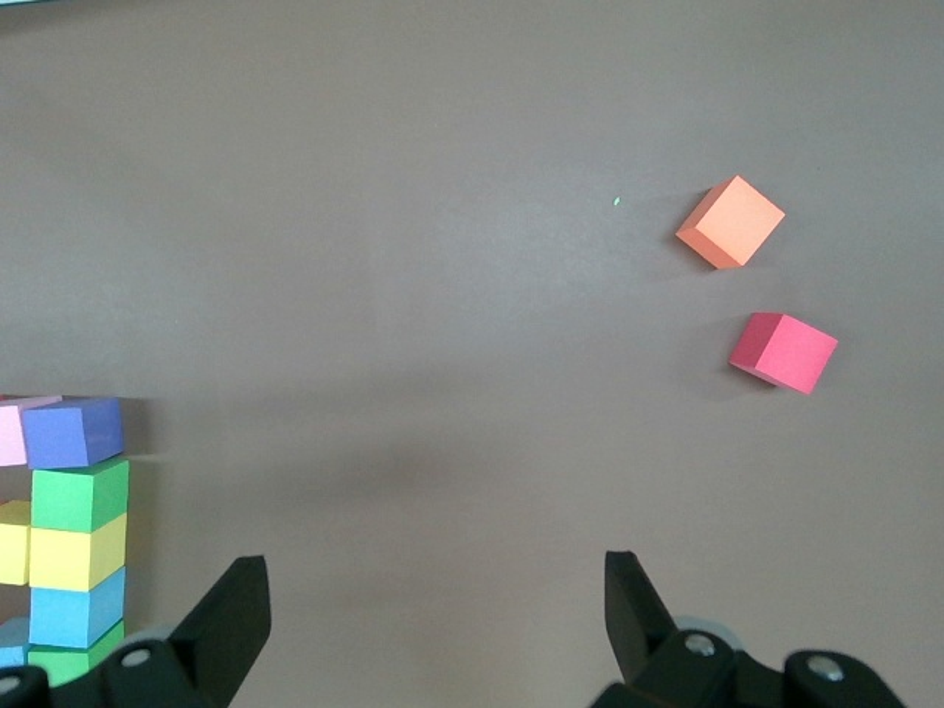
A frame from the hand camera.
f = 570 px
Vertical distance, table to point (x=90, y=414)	0.05 metres
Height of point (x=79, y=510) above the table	0.07 metres
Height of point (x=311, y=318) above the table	0.00 metres
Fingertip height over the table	0.45 metres
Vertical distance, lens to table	0.60 metres
